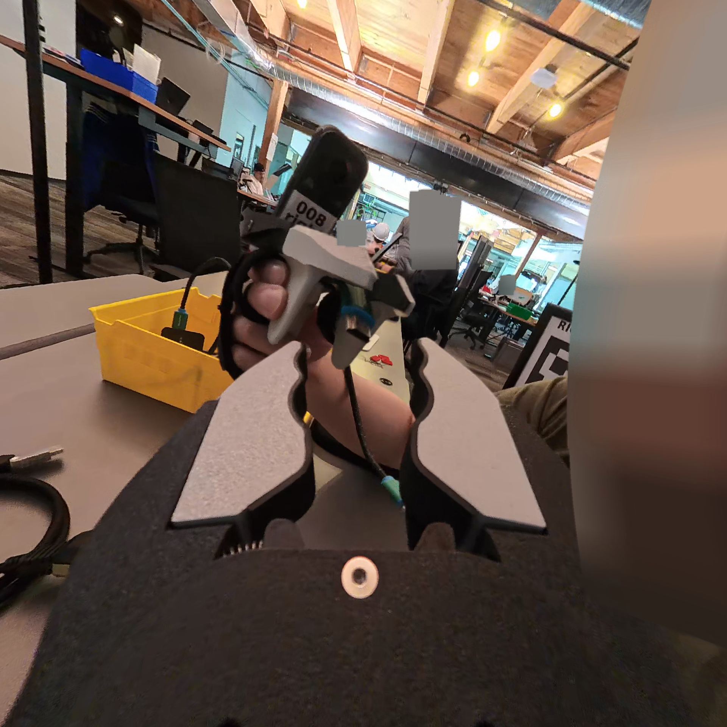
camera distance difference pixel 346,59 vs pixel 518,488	175.4 in
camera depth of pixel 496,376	150.1 in
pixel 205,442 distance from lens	3.1 in
